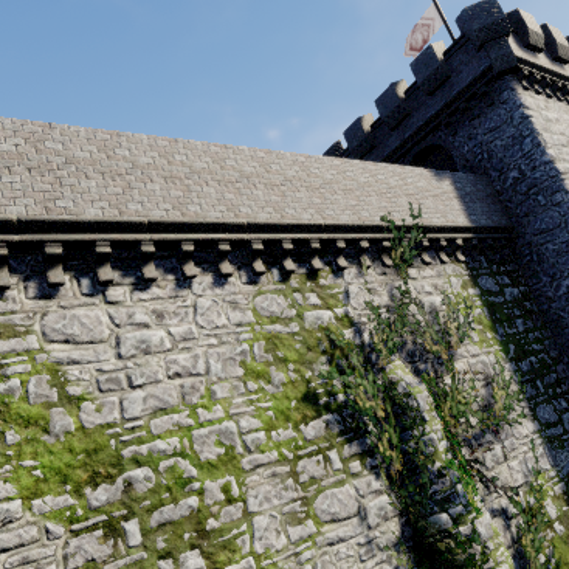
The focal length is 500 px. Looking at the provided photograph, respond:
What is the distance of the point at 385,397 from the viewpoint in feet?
44.2

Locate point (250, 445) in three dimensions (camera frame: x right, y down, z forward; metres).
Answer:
(-0.77, 3.59, 11.03)

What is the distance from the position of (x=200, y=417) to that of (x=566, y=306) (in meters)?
15.6

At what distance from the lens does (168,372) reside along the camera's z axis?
10.7 metres

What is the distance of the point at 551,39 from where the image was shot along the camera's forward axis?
23.4 meters

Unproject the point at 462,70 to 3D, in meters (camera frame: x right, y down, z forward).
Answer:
(7.79, -9.36, 21.83)

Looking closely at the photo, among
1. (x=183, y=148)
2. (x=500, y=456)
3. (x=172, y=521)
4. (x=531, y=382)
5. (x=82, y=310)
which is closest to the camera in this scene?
(x=172, y=521)

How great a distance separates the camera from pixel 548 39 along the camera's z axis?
2349cm

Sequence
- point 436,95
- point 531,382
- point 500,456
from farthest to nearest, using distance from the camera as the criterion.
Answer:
point 436,95 → point 531,382 → point 500,456

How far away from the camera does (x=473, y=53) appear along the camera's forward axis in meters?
21.4

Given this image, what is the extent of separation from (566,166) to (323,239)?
39.6ft

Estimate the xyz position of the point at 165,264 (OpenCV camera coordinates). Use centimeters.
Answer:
(-285, -48, 1177)

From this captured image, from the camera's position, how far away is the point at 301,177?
14950 millimetres

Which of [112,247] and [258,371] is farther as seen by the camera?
[258,371]

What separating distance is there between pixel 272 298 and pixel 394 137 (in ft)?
50.6

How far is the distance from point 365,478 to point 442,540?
2.34 metres

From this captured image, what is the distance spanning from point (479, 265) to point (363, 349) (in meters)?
7.78

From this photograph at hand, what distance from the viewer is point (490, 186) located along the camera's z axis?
2130 cm

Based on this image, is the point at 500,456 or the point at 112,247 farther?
the point at 500,456

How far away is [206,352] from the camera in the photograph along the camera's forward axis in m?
11.4

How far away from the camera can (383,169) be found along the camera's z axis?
57.4 feet

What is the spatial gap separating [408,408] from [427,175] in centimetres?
946

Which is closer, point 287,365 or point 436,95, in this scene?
point 287,365
